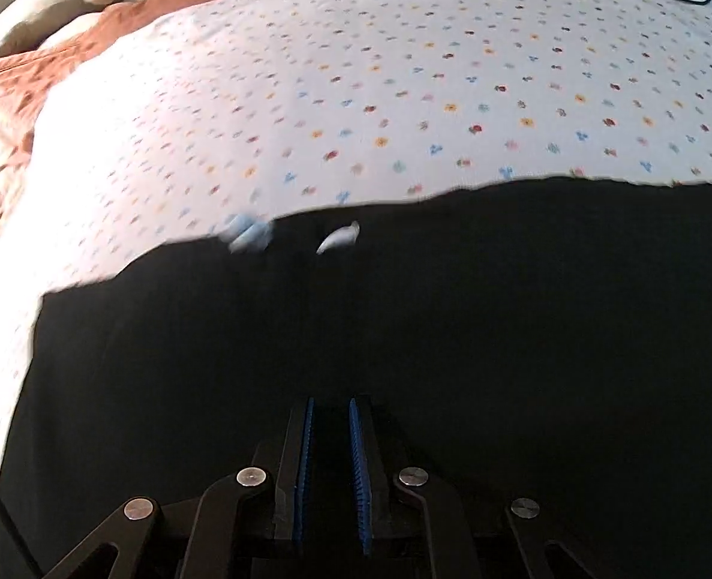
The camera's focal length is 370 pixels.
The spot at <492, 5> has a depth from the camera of 14 in.
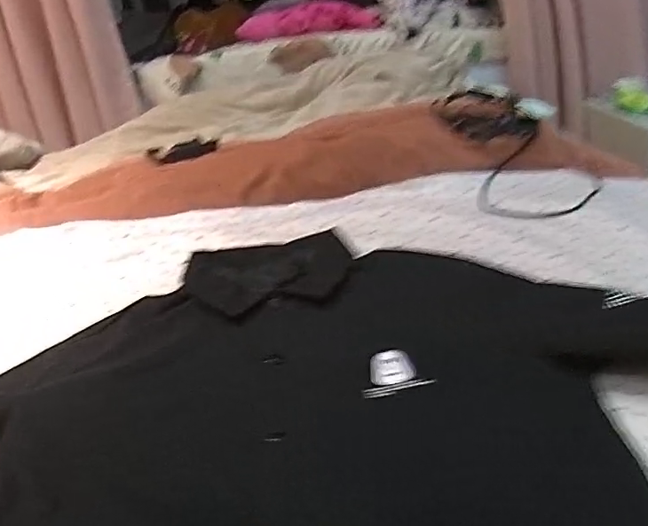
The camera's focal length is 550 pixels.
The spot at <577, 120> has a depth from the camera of 61 in.
